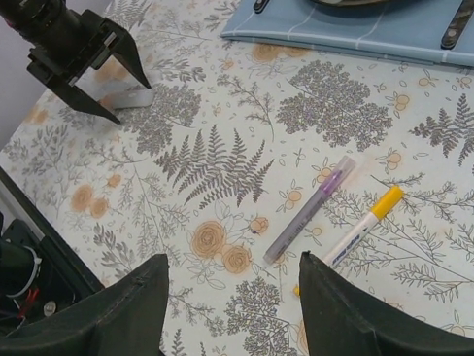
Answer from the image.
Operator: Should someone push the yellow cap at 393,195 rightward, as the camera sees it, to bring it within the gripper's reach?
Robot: No
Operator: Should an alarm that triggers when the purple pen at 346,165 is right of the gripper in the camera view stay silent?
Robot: No
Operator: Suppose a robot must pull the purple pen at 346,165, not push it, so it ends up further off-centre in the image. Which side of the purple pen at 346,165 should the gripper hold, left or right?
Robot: Right
